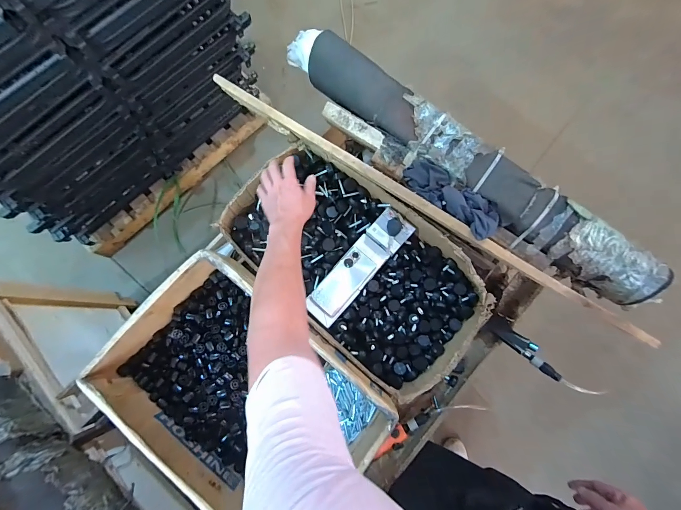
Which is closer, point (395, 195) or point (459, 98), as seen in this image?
point (395, 195)

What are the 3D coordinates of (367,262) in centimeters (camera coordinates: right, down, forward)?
(6.3, 1.9, 73.8)

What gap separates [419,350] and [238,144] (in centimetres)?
136.4

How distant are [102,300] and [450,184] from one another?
1419 mm

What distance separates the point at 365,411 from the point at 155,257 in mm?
1328

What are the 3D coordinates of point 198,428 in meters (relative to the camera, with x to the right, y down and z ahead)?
(-0.310, 0.378, 0.684)

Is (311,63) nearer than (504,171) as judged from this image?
No

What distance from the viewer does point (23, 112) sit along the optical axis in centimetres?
86.5

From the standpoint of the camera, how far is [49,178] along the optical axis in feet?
3.598

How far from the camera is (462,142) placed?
0.673 metres

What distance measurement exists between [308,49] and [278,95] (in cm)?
107.5

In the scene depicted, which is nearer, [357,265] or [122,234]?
[357,265]

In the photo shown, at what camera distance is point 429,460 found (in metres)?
0.772

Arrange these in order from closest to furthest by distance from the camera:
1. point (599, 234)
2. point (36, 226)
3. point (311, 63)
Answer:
point (599, 234) < point (311, 63) < point (36, 226)

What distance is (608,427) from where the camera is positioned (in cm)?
148.9

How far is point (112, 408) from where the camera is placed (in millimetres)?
597

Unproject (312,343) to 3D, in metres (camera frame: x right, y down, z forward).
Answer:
(-0.053, 0.172, 0.606)

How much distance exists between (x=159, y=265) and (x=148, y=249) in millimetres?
95

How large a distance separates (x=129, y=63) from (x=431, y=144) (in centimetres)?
97.0

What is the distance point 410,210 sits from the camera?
27.84 inches

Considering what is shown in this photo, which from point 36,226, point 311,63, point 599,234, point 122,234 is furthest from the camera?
point 122,234

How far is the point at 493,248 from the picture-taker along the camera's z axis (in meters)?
0.647

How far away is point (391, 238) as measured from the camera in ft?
2.338
